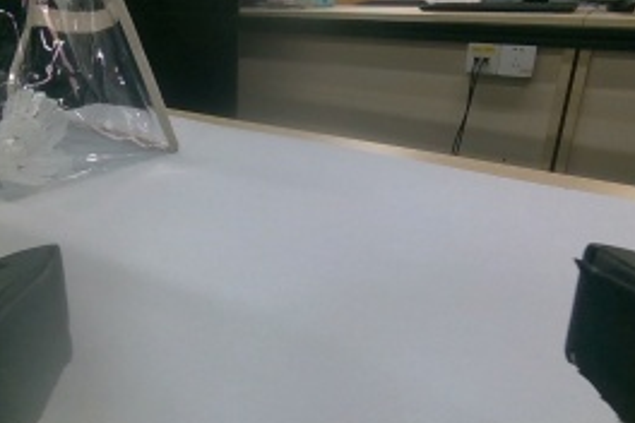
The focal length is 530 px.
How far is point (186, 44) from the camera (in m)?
1.20
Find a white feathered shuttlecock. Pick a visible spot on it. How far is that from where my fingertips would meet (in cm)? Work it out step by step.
Where the fingertips would meet: pixel (312, 258), depth ≈ 11.2 cm
White feathered shuttlecock: pixel (15, 157), depth ≈ 41.3 cm
Forward = object depth − fingertip depth = 41.3 − 11.2 = 30.1 cm
Right of the fingertips ≈ -21.1 cm
Down from the fingertips ≈ -6.2 cm
Distance = √(forward² + right² + down²) = √(30.1² + (-21.1)² + (-6.2)²) = 37.3 cm
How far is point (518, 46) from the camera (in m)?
1.27
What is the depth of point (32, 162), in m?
0.42
